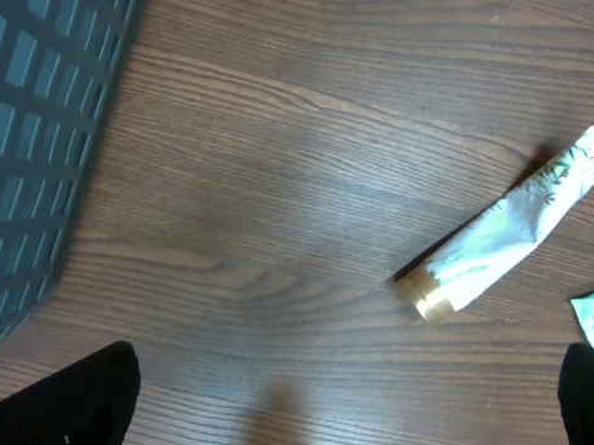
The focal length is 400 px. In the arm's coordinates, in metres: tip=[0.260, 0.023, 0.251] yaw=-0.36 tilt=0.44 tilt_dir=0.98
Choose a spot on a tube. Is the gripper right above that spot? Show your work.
Tube: at (496, 240)
Spot straight below the gripper: (310, 254)
Offset right in the image: about 0.154 m
Offset up in the image: about 0.014 m
Image right, in the arm's axes = (cos(yaw), sin(yaw)) = (cos(-0.36), sin(-0.36)) = (0.936, -0.352)
Image up, in the arm's axes = (-sin(yaw), cos(yaw)) = (0.352, 0.936)
Move = offset right * image right + offset up * image up = 0.154 * (0.936, -0.352) + 0.014 * (0.352, 0.936) = (0.149, -0.041) m
New position = tip + move = (0.260, 0.023) + (0.149, -0.041) = (0.409, -0.018) m
Distance to move = sqrt(0.149^2 + (-0.041)^2) = 0.155 m
Lined up (within 0.02 m)? 0.155 >= 0.02, so no
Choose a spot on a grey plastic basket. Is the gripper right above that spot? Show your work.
Grey plastic basket: at (37, 51)
Spot straight below the gripper: (310, 254)
Offset right in the image: about -0.151 m
Offset up in the image: about 0.121 m
Image right, in the arm's axes = (cos(yaw), sin(yaw)) = (cos(-0.36), sin(-0.36)) = (0.936, -0.352)
Image up, in the arm's axes = (-sin(yaw), cos(yaw)) = (0.352, 0.936)
Move = offset right * image right + offset up * image up = -0.151 * (0.936, -0.352) + 0.121 * (0.352, 0.936) = (-0.099, 0.166) m
New position = tip + move = (0.260, 0.023) + (-0.099, 0.166) = (0.161, 0.189) m
Distance to move = sqrt((-0.099)^2 + 0.166^2) = 0.193 m
Lined up (within 0.02 m)? 0.193 >= 0.02, so no
